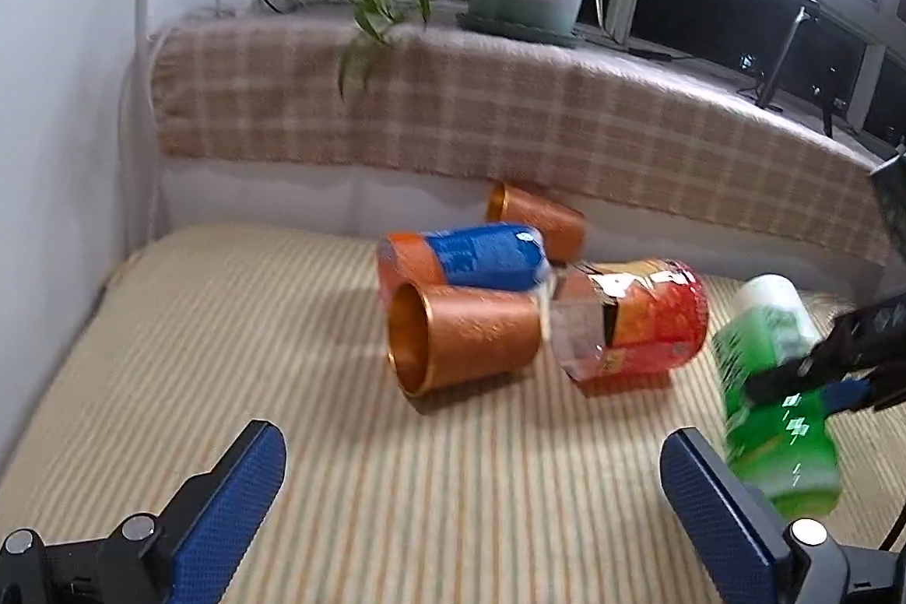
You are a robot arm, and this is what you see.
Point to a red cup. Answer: (637, 318)
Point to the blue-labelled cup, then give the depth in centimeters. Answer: (466, 260), 34.3 centimetres
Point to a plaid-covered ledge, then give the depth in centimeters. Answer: (505, 108), 40.7 centimetres
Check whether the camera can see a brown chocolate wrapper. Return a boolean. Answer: False
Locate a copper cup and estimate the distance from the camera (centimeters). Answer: (458, 338), 27.3 centimetres
